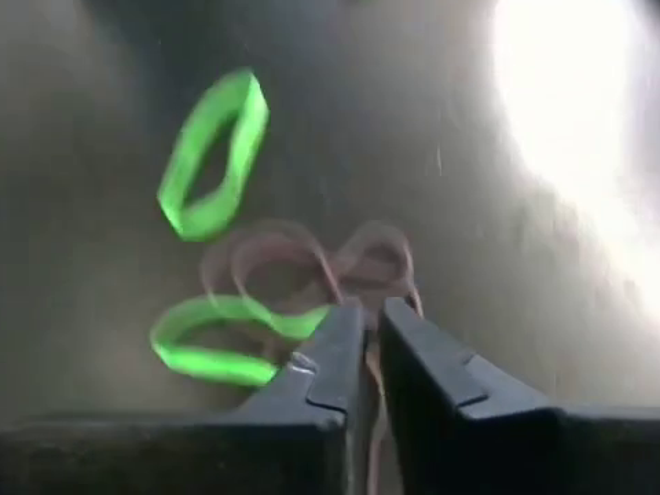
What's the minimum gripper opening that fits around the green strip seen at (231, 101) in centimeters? 3.5
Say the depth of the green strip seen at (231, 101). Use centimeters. 21.1
